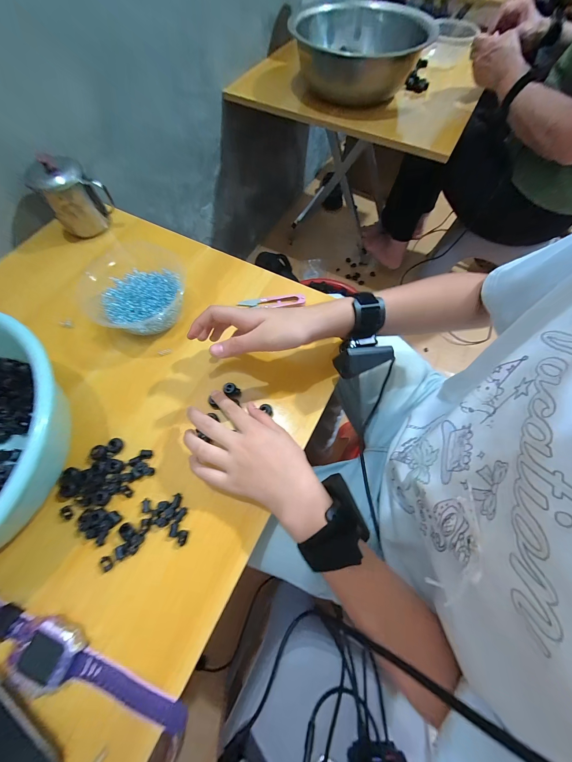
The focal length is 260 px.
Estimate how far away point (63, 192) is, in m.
0.38
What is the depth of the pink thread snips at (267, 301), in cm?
39.8
